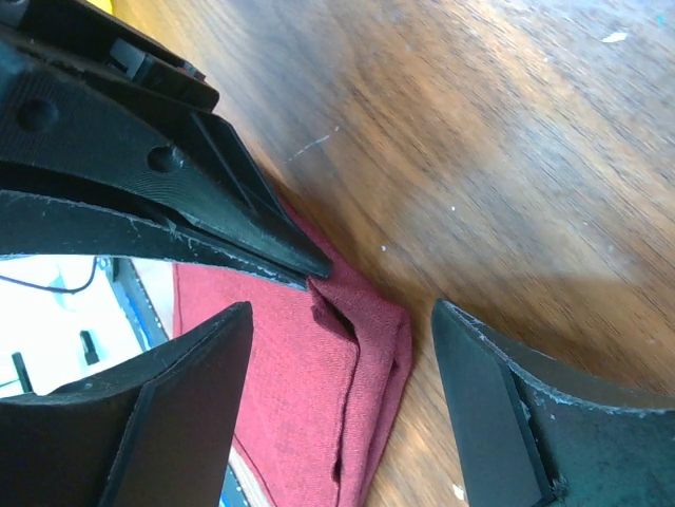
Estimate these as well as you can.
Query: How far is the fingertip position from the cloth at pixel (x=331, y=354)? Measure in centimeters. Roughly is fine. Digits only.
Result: 6
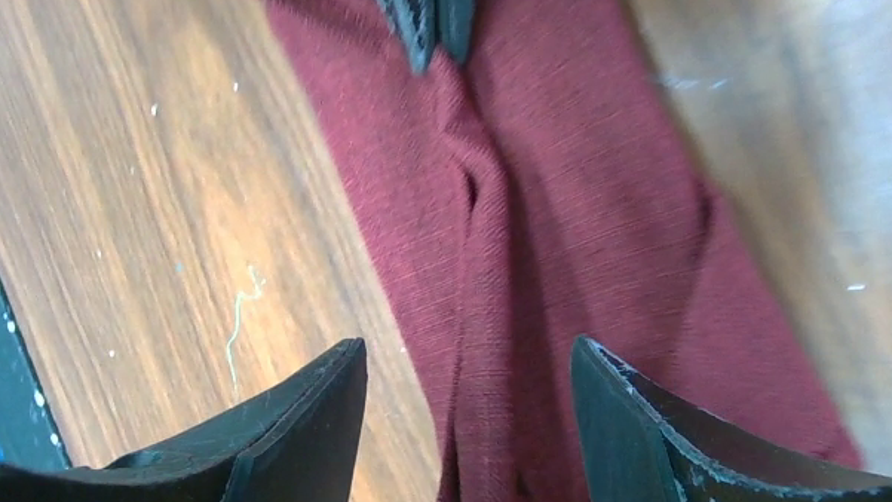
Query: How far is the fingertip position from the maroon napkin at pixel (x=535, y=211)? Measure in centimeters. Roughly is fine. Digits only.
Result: 5
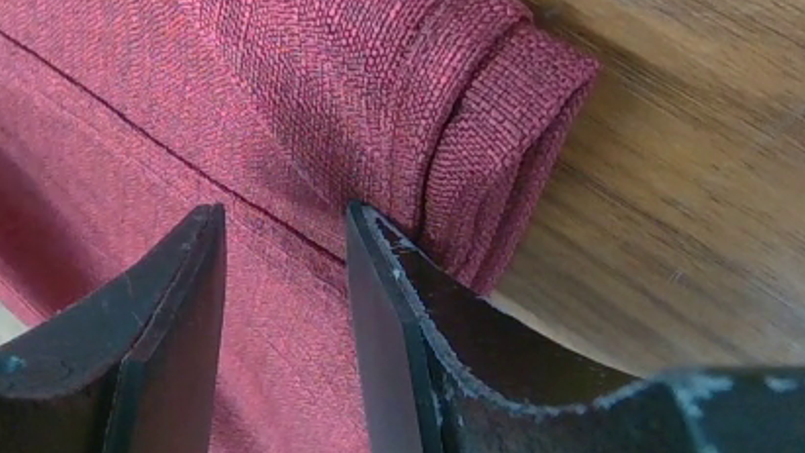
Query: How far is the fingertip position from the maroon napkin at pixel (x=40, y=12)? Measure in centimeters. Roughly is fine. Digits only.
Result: 8
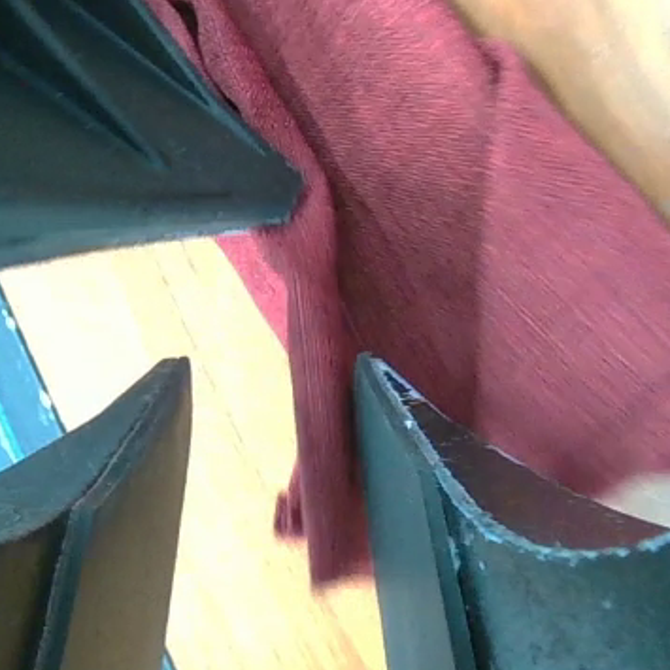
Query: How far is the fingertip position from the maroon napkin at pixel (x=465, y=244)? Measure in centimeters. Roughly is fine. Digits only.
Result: 5
